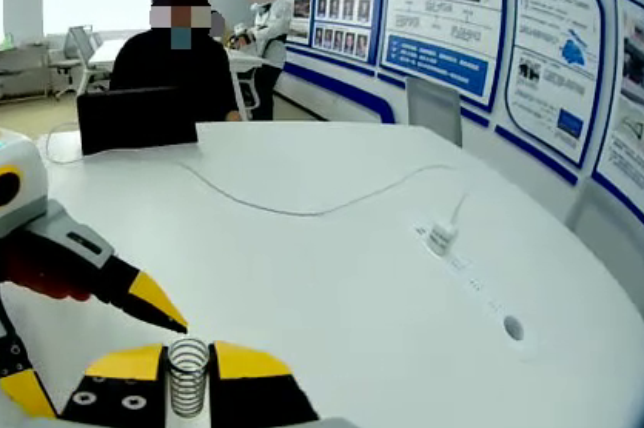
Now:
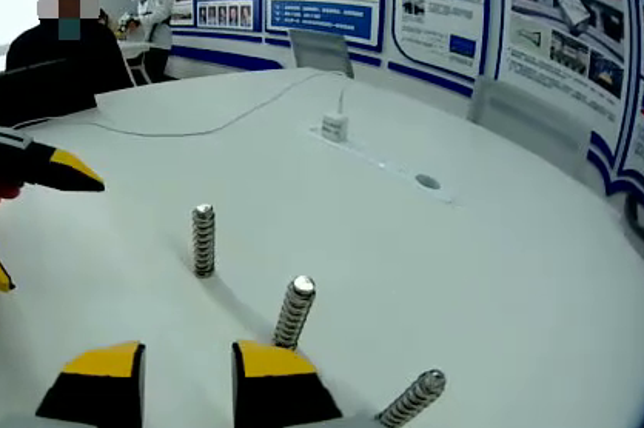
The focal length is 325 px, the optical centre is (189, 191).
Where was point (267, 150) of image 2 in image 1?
[369, 257]
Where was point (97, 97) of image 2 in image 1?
[199, 128]
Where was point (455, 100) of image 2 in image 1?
[554, 184]
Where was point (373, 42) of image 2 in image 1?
[485, 100]
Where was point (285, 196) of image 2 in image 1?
[373, 334]
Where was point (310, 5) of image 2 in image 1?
[427, 47]
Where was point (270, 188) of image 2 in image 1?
[360, 319]
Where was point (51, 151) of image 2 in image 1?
[132, 276]
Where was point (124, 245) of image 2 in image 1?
hidden
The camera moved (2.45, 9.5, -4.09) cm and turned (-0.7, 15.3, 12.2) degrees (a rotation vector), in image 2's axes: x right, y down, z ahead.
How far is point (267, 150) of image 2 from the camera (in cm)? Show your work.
Match in image 1: (369, 257)
Lens distortion: too large to triangulate
Depth by eye ≈ 43.7 cm
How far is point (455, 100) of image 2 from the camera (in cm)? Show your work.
Match in image 1: (554, 184)
Lens distortion: too large to triangulate
Depth by eye ≈ 143.7 cm
